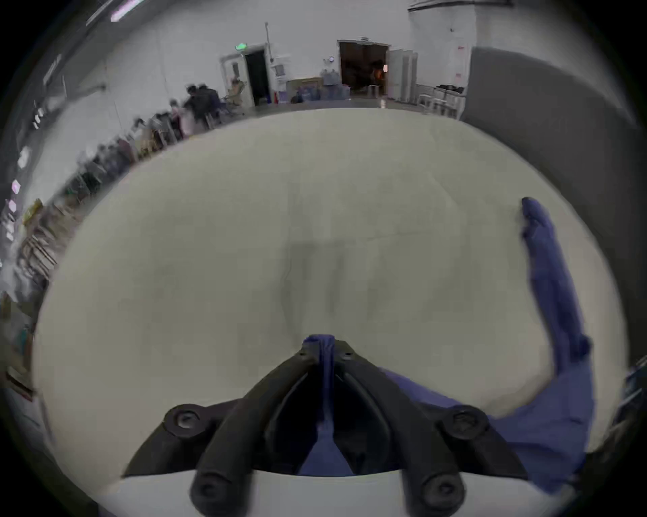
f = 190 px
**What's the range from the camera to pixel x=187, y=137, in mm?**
2942 mm

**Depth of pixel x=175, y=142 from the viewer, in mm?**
3157 mm

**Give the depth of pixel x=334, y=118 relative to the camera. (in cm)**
55.1 cm

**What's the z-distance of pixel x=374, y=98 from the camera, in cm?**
464.1 cm

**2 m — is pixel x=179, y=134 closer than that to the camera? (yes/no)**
no

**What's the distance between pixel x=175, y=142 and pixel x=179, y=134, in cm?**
22.4 cm

